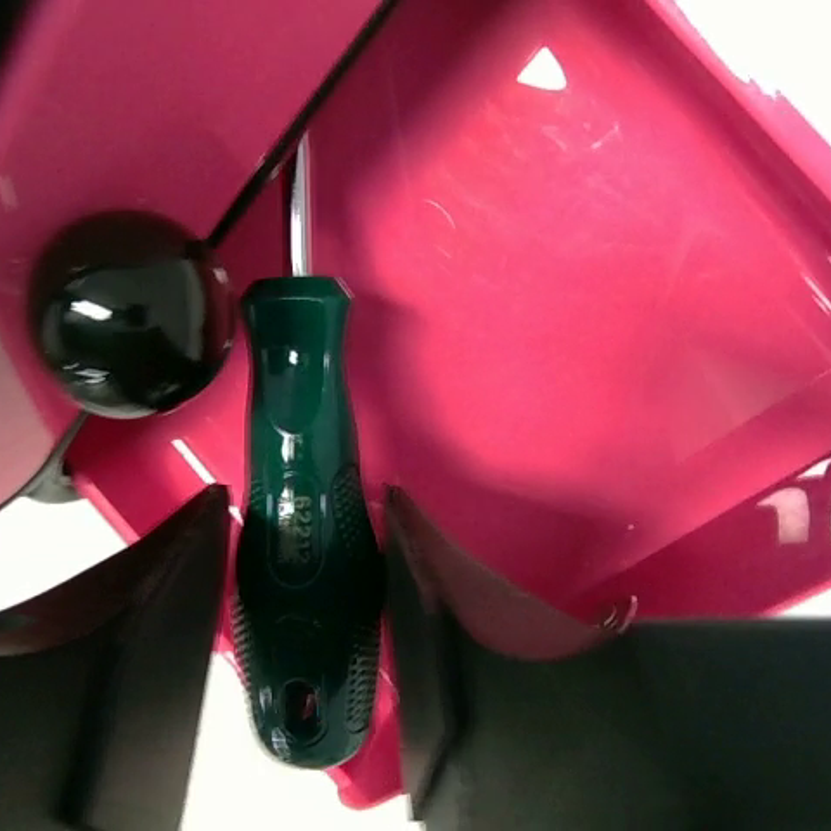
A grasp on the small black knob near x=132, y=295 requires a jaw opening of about 28 millimetres.
